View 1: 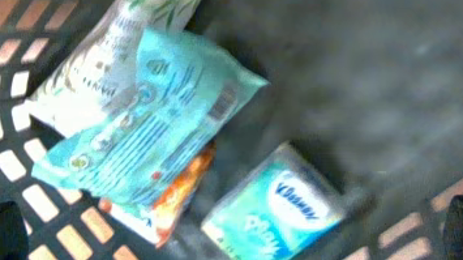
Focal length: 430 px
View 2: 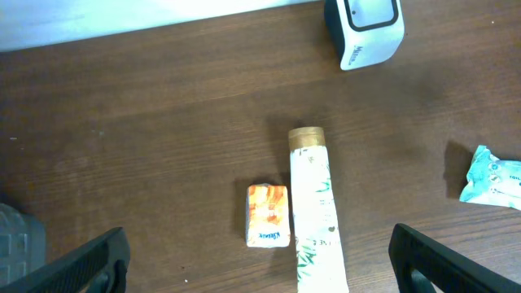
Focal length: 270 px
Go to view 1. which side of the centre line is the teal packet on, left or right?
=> left
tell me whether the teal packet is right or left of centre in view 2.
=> right
